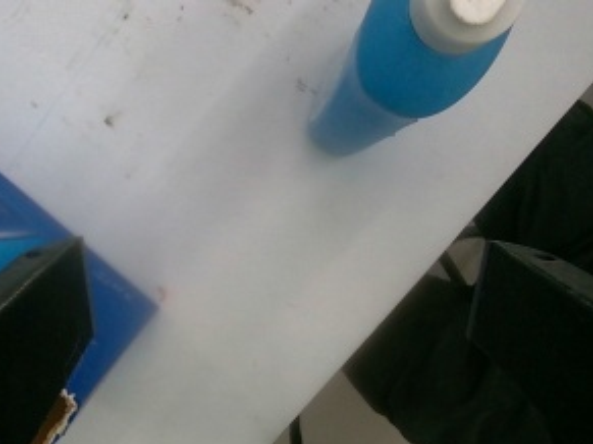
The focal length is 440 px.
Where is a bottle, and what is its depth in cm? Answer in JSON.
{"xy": [426, 45], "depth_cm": 15.0}
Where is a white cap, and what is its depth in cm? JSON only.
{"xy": [457, 25], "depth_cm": 13.5}
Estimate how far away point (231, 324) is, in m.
0.34
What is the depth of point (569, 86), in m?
0.32
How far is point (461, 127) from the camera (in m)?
0.32
